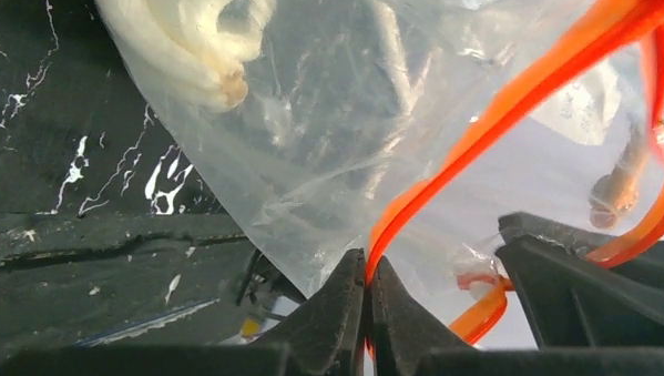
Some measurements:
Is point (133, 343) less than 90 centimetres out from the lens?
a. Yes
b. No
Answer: a.
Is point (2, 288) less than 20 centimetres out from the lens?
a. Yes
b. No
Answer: b.
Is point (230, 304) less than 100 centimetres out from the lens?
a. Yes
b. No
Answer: a.
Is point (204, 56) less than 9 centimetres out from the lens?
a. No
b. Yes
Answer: a.
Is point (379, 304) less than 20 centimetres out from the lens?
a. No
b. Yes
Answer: b.
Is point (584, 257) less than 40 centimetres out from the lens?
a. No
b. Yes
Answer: b.
